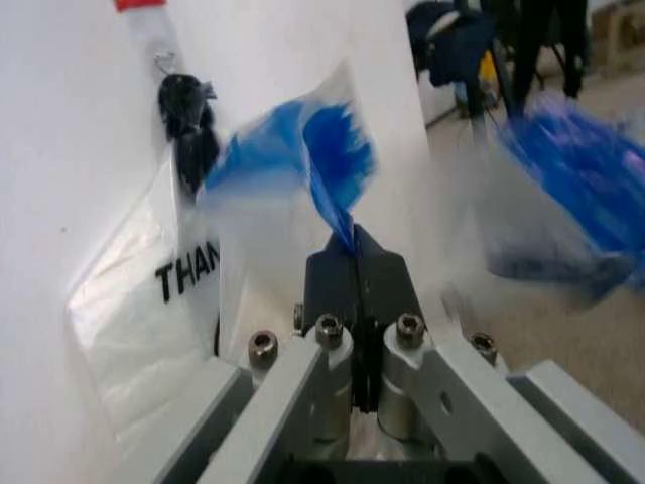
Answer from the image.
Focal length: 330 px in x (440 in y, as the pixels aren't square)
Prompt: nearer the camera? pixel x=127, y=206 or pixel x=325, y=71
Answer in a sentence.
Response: Comparing pixel x=127, y=206 and pixel x=325, y=71, the smaller distance from the camera belongs to pixel x=127, y=206.

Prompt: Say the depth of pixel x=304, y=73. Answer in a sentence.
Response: Measured from the camera, pixel x=304, y=73 is 46.2 centimetres away.

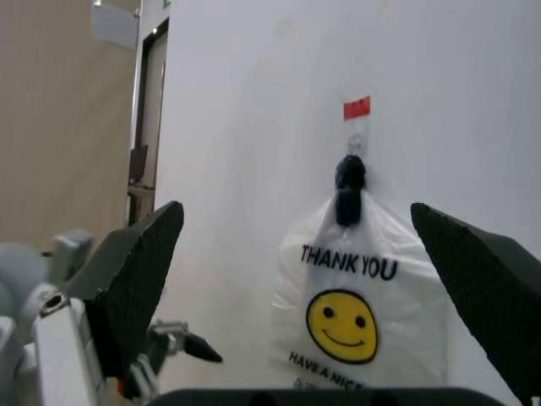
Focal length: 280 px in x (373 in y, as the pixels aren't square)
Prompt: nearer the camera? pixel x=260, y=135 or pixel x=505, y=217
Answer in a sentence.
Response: Comparing pixel x=260, y=135 and pixel x=505, y=217, the smaller distance from the camera belongs to pixel x=505, y=217.

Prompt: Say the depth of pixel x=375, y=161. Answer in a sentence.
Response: Measured from the camera, pixel x=375, y=161 is 46.5 centimetres away.

